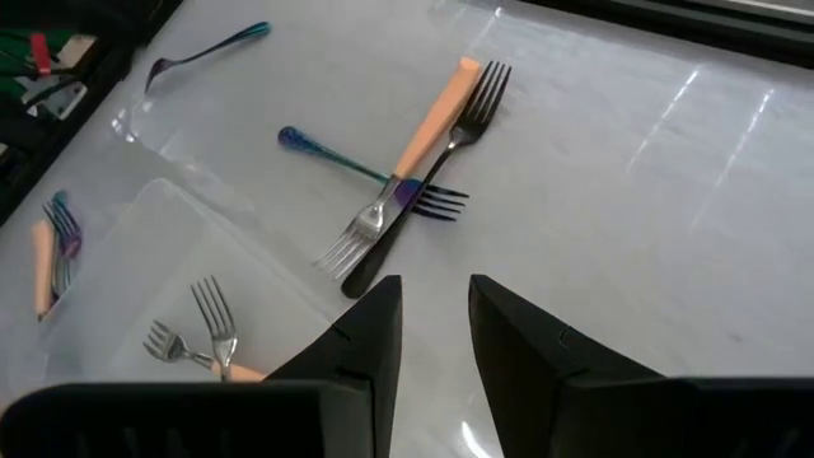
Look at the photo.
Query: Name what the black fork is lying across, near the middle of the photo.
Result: an iridescent fork
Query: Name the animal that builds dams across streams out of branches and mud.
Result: the beaver
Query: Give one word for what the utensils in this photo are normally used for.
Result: eating
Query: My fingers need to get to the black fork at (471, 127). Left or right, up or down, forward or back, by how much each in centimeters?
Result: Right 3.9 cm, up 1.7 cm, forward 22.7 cm.
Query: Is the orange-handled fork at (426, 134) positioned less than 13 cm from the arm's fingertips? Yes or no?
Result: No.
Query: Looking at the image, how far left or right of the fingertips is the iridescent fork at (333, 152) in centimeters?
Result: Left 7.2 cm.
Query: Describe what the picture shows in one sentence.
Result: Several forks with orange, black, metal and iridescent finishes lie on a pale, shiny surface and in a translucent bin, with dark gripper jaws in the foreground.
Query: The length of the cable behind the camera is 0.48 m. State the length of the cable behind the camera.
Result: 0.48 m
